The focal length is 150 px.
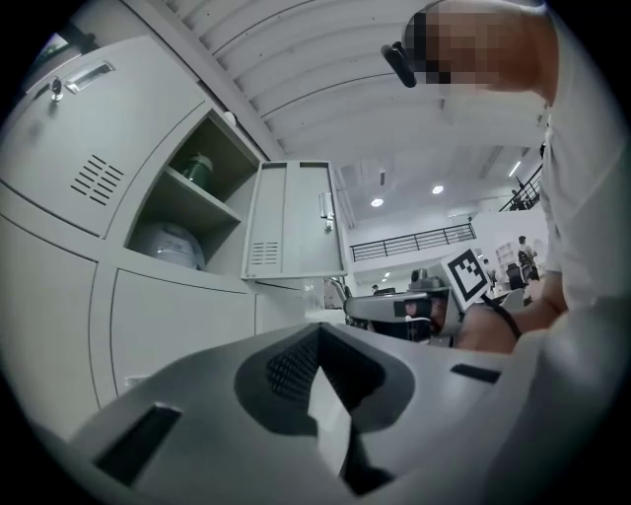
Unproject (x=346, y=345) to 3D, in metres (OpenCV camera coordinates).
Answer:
(0.016, 0.053, 0.075)

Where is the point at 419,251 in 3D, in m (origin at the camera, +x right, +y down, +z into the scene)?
(4.215, -0.033, 5.439)

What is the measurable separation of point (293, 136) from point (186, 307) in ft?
5.60

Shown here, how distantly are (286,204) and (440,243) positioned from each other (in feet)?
23.12

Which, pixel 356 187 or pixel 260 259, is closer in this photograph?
pixel 260 259

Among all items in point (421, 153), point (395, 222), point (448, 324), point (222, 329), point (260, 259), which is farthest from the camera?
point (395, 222)

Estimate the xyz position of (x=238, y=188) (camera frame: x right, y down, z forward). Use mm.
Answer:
(-302, -241, 504)

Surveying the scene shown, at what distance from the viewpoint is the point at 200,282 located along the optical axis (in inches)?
8.97

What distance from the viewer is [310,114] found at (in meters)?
1.10

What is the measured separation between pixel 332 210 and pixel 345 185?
486.5 cm

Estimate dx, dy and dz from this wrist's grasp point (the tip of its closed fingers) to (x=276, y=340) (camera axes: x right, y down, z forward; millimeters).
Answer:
(-31, -4, -36)

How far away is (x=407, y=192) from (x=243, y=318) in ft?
20.68

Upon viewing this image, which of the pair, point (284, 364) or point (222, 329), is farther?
point (222, 329)

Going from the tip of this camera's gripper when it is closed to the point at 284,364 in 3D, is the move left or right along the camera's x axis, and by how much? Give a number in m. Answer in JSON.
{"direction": "left", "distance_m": 0.025}

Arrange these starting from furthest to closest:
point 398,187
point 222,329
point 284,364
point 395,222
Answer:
point 395,222, point 398,187, point 222,329, point 284,364

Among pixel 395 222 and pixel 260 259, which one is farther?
pixel 395 222

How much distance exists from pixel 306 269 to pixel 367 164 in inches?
184.10

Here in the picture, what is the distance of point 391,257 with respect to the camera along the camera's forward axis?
583.1cm

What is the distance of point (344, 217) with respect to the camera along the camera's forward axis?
6290 mm

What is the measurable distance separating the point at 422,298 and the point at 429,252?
6780mm

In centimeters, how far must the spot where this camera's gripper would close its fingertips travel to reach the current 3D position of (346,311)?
8.6

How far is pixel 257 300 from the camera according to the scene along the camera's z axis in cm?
35.8

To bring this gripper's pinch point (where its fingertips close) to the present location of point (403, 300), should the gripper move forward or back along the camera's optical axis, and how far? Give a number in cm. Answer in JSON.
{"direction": "forward", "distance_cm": 4.9}

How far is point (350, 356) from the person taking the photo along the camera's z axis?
0.233ft

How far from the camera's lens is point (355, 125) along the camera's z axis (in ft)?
3.88

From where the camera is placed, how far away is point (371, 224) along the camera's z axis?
6475 mm

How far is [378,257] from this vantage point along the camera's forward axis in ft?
19.85
